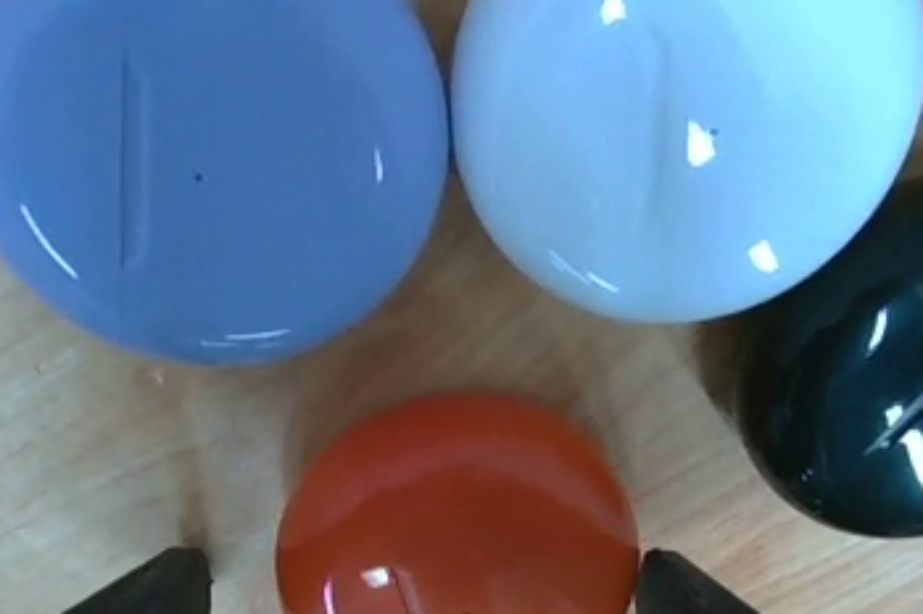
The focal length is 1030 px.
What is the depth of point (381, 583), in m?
0.131
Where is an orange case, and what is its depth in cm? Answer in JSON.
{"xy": [457, 552], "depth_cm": 13.0}
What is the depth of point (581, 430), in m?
0.144
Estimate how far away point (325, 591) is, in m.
0.133
